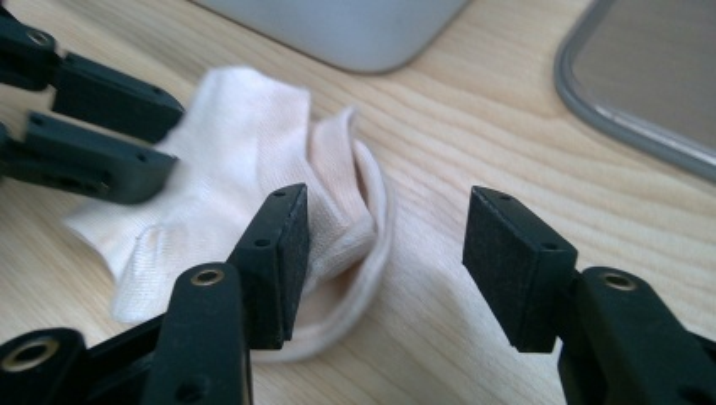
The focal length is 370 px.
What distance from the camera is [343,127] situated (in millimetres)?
116

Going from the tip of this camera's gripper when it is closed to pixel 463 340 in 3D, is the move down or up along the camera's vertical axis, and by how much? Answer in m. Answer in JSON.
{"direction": "down", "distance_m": 0.035}

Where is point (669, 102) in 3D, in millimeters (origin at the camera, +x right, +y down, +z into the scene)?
(129, -41, 150)

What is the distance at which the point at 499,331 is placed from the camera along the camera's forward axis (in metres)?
0.11

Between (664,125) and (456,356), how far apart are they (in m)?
0.12

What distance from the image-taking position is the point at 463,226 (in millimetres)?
129

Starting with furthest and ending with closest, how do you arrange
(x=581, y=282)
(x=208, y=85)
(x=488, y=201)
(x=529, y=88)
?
(x=529, y=88) → (x=208, y=85) → (x=488, y=201) → (x=581, y=282)

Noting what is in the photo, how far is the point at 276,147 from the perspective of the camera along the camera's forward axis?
112 mm

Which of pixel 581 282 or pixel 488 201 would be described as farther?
pixel 488 201

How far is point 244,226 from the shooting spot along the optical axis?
0.10m

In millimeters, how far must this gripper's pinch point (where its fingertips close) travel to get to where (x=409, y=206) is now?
24

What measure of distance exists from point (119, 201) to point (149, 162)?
0.060 ft

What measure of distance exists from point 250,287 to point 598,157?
13.8cm

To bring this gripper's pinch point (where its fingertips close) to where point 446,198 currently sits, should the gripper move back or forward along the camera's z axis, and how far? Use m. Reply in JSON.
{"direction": "forward", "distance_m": 0.022}

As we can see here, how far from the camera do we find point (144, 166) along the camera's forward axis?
0.12 meters

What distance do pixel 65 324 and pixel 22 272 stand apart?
2.9 cm

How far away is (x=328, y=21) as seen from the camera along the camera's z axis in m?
0.15

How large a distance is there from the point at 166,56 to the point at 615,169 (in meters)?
0.21

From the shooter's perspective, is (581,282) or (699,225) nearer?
(581,282)

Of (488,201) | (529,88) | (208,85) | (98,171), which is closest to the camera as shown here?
(488,201)

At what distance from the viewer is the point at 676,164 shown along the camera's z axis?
13.7cm

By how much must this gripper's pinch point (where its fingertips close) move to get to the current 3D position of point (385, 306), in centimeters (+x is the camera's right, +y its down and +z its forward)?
(0.0, 2.7, 0.4)

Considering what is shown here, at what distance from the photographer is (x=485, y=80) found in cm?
16.4

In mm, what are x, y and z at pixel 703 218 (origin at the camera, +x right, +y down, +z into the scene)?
(120, 6, 127)

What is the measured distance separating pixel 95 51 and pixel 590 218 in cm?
23.8

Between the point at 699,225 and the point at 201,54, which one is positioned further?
the point at 201,54

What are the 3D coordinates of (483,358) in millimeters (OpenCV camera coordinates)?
(37, 46, 108)
